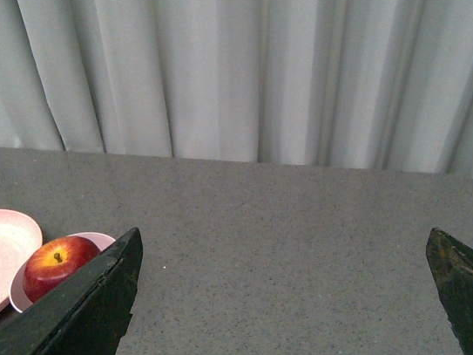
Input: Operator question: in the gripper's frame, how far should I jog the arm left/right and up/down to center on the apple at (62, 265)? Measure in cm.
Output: The in-plane displacement from the gripper axis to the apple at (62, 265) amounts to 20.1cm to the left and 20.2cm down.
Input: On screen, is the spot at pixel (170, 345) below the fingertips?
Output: Yes.
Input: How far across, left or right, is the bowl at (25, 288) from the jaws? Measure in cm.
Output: Taken left-right from the claw, the bowl at (25, 288) is located 23.8cm to the left.
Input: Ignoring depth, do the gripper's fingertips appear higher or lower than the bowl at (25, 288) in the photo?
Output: The gripper's fingertips are higher in the photo.
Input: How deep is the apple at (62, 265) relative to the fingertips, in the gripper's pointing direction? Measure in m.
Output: The along-axis distance from the fingertips to the apple at (62, 265) works out to 0.175m.
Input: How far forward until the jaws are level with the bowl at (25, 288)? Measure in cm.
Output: Looking down the gripper's axis, the fingertips are behind the bowl at (25, 288) by 16.1cm.
